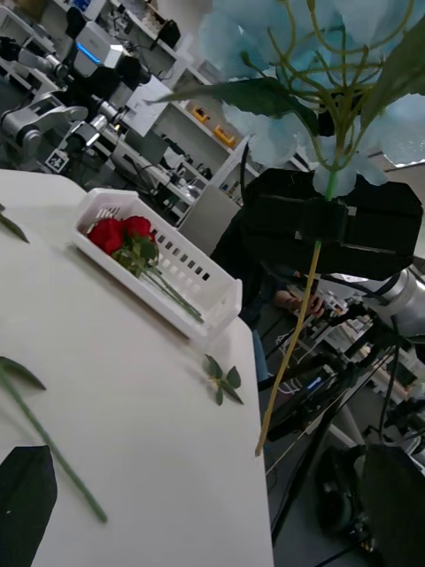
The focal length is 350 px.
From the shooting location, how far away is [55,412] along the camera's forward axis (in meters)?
0.35

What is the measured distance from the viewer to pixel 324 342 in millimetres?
4269

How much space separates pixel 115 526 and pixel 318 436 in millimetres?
1227

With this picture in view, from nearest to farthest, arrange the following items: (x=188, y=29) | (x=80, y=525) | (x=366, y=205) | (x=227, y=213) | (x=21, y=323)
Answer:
(x=366, y=205) → (x=80, y=525) → (x=21, y=323) → (x=227, y=213) → (x=188, y=29)

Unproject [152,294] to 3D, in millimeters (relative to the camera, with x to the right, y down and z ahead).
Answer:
(-110, 21, 660)

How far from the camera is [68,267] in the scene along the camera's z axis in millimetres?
610

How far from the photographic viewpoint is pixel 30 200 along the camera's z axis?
0.72 m

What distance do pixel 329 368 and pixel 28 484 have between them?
126.1cm

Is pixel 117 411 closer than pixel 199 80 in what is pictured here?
Yes

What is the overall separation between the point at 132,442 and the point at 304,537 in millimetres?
1821

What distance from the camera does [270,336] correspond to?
161.79 inches

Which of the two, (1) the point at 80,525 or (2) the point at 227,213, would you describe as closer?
(1) the point at 80,525

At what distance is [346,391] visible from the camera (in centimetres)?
117.8

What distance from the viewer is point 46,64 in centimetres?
193.5

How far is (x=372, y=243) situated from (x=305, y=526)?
2.09 m

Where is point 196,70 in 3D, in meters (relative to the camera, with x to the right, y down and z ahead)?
(-0.213, -3.135, 5.056)

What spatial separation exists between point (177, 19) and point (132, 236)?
5.62 m

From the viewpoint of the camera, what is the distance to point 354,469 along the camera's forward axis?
2187mm

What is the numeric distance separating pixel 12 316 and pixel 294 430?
41.43 inches

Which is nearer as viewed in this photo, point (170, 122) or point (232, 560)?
point (232, 560)

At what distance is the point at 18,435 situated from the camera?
1.013ft

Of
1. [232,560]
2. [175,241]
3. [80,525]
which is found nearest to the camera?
[80,525]

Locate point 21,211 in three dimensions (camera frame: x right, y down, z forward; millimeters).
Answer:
(-359, -138, 656)
